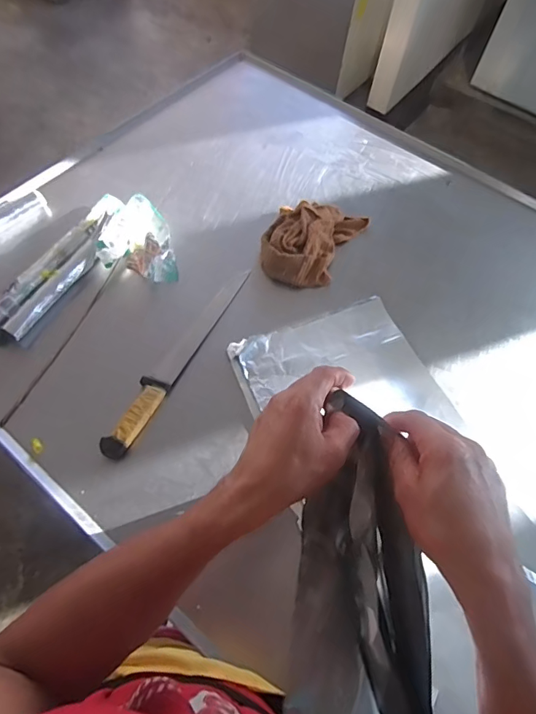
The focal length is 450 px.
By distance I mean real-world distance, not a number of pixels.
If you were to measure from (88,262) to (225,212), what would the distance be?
302mm

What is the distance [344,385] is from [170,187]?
73.9cm

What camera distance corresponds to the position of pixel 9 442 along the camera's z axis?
0.67 m

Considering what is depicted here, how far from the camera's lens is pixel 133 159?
39.55 inches

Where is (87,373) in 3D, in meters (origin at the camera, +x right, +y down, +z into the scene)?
(-0.305, 0.027, 0.749)

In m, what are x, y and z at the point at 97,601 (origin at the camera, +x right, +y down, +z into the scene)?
(-0.129, 0.185, 0.342)

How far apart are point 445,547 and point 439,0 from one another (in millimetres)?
2263

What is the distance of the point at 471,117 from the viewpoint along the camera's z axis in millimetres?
2313

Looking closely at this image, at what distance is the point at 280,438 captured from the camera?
0.36 m

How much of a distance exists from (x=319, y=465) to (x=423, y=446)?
82 mm

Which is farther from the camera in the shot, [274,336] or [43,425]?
[274,336]

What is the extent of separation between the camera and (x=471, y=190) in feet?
3.33

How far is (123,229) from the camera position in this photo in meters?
0.85

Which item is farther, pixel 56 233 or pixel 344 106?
pixel 344 106

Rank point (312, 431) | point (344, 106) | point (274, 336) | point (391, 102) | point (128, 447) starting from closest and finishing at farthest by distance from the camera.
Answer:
point (312, 431) < point (128, 447) < point (274, 336) < point (344, 106) < point (391, 102)

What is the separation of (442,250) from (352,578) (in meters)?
0.76

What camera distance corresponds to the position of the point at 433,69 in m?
2.34

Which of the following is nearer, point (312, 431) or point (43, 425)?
point (312, 431)

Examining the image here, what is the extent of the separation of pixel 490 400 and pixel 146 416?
58.0 centimetres

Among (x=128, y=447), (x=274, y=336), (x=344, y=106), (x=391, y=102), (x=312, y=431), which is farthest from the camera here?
(x=391, y=102)

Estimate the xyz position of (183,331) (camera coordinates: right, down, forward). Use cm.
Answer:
(-15.3, -4.7, 80.4)

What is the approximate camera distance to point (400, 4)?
69.49 inches

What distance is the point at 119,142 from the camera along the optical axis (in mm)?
1033
